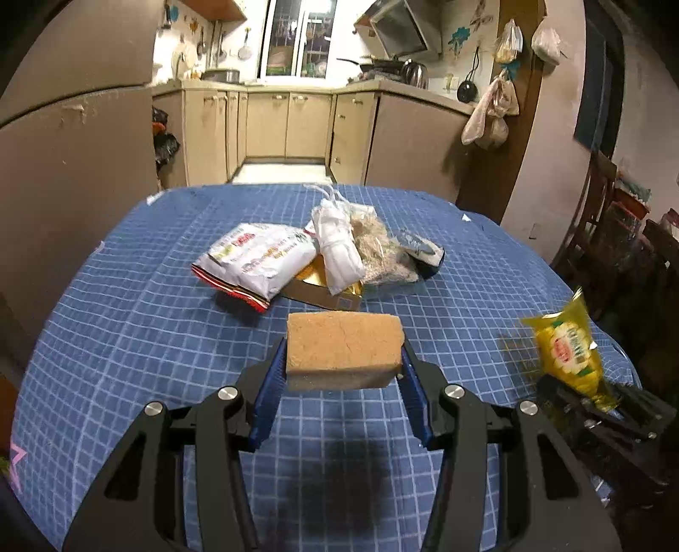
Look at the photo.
<question>depth from camera for the sponge</question>
<answer>99 mm</answer>
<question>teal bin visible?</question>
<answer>nope</answer>
<question>camera to the point at (444,159) longer than camera to the point at (294,167)?</question>
<answer>nope</answer>
